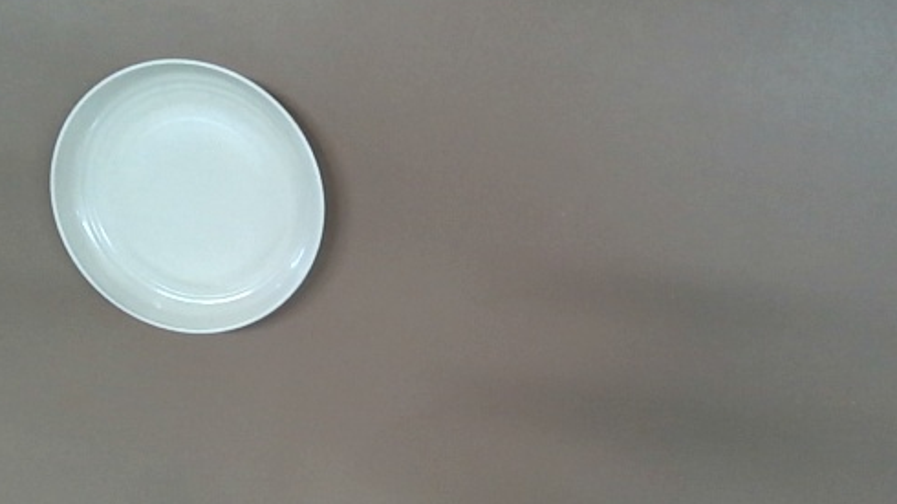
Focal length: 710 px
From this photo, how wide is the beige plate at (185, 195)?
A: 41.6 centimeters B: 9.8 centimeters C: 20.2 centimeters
C

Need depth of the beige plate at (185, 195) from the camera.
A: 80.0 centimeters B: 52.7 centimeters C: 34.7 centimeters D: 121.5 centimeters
B

